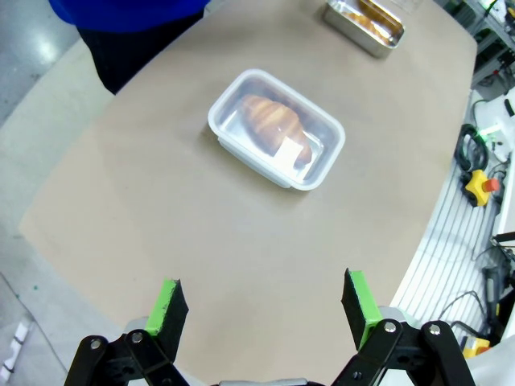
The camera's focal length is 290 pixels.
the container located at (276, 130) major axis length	19.7 cm
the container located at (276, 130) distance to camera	43.7 cm
